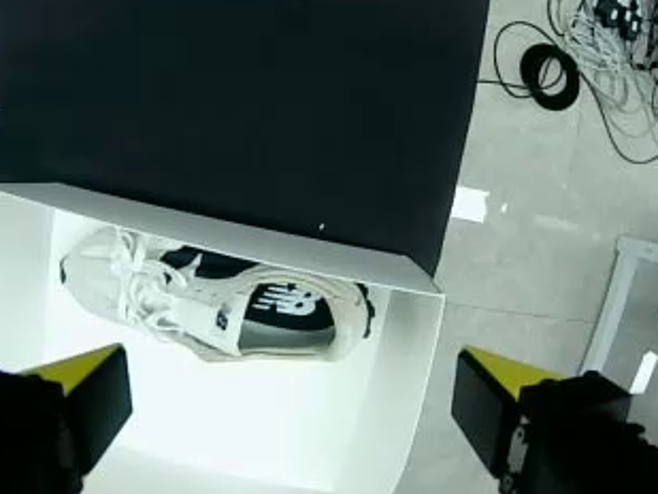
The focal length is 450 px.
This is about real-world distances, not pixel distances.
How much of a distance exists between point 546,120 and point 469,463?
1.128 m

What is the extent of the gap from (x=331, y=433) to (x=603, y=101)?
4.217 feet

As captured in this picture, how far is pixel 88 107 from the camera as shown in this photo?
401mm

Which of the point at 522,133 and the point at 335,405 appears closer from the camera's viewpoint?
the point at 335,405

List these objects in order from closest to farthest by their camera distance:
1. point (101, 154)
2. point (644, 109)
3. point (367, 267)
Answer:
point (367, 267), point (101, 154), point (644, 109)

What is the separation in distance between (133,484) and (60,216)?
305 mm

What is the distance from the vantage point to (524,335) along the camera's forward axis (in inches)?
51.12

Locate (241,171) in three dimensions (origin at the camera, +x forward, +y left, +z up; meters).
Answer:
(0.419, 0.083, 0.072)

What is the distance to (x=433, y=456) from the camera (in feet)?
4.436

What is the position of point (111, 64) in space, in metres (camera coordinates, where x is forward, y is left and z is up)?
(0.394, 0.222, 0.184)

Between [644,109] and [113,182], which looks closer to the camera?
[113,182]

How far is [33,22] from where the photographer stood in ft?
1.244

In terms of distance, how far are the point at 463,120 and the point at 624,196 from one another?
1.171 meters

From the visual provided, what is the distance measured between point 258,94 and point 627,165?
1325 millimetres

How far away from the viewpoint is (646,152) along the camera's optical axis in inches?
47.52

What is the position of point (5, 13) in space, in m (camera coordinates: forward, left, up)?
(0.374, 0.380, 0.268)

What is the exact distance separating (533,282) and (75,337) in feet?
4.019

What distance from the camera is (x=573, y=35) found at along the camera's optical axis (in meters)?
1.121

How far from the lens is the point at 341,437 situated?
46.9cm

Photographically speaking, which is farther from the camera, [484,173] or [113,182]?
[484,173]

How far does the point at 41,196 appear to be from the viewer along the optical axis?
0.304 m

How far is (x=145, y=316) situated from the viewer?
1.157 ft

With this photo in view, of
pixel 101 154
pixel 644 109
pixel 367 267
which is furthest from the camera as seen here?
pixel 644 109
